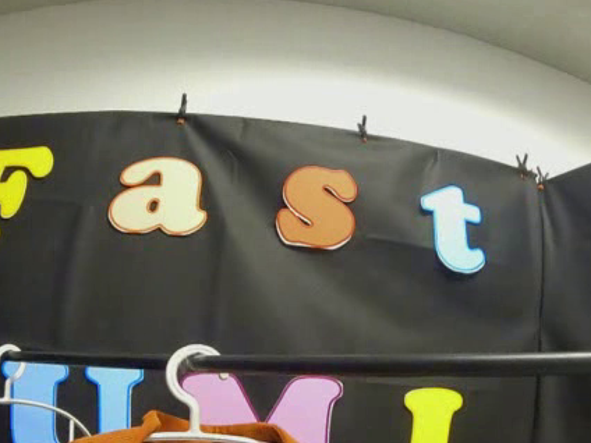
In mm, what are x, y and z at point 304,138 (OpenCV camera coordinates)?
(27, -272, 1258)

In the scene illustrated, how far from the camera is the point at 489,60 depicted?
2183 millimetres

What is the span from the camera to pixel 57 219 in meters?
0.961

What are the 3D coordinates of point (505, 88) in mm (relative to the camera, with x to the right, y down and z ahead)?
(1067, -864, 2083)

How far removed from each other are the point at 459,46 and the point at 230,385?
2.238 metres

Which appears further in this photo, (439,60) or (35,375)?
(439,60)

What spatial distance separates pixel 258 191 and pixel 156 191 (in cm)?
25.1

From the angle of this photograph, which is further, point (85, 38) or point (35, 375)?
point (85, 38)

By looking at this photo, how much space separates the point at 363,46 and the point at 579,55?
1630mm

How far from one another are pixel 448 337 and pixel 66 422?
0.940 metres

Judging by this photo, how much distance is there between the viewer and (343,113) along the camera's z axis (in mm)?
1520

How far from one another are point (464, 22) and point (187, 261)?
7.793 feet

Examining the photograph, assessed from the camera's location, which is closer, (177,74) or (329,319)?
(329,319)

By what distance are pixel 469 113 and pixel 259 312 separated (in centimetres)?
149.2

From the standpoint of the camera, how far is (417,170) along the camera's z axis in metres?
1.305

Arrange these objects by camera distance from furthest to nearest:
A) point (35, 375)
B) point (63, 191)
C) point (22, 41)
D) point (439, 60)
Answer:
point (439, 60)
point (22, 41)
point (63, 191)
point (35, 375)

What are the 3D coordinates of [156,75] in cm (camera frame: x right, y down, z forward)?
(-50.9, -66.9, 159.5)

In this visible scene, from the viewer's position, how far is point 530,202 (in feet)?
4.500

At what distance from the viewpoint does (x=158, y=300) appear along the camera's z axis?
0.933m

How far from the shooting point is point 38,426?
73.1 cm

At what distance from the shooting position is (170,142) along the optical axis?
44.88 inches

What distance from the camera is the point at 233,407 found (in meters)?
0.855

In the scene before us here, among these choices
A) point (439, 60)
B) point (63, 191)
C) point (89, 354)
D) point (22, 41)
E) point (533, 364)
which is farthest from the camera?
point (439, 60)
